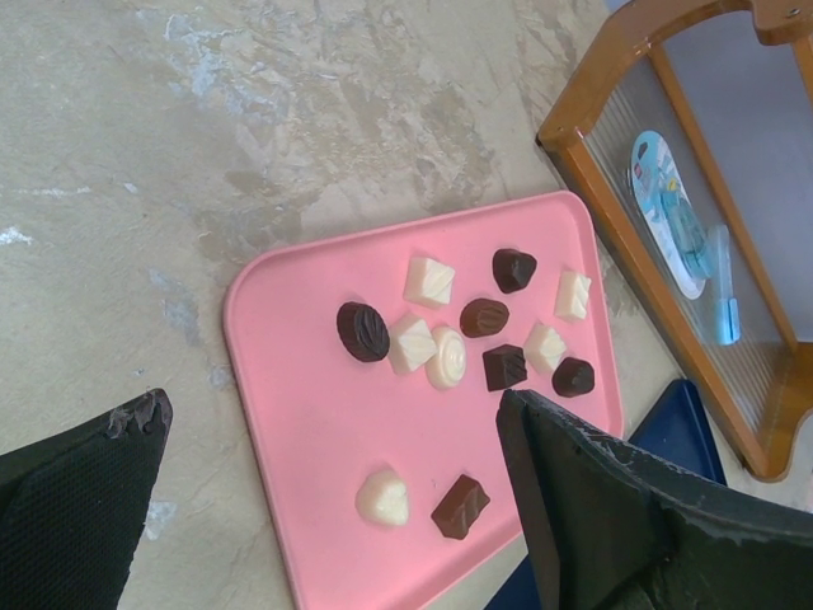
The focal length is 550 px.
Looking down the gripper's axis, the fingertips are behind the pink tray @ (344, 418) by 8 cm.
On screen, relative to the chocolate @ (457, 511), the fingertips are higher.
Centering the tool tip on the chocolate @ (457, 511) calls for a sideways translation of 6 cm right.
